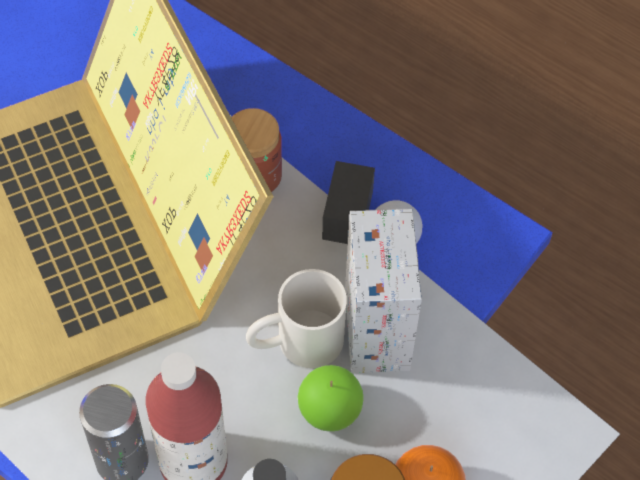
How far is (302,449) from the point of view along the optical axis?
1474 mm

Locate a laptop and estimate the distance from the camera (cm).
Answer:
[118,204], 159.7 cm

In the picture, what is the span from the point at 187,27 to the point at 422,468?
63.4 cm

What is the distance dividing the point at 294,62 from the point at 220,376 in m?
1.306

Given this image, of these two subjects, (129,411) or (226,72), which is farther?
(226,72)

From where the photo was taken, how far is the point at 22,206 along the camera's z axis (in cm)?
159.6

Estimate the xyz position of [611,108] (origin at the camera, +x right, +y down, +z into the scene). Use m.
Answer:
(0.534, -0.241, 2.689)

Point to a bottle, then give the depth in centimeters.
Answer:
[187, 421], 130.9 centimeters

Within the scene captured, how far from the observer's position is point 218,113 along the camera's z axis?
1.431 m

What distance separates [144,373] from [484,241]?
0.395m

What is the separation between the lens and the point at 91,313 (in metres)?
1.532

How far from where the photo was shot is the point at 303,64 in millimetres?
2727

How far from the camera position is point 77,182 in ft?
5.287

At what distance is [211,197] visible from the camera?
4.816ft

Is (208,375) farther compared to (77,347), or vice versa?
(77,347)

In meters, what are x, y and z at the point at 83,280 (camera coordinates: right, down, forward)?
(-0.250, 0.043, 1.552)

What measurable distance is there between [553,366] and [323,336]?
1052mm

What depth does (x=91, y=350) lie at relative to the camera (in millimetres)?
1512

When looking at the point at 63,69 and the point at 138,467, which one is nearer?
the point at 138,467
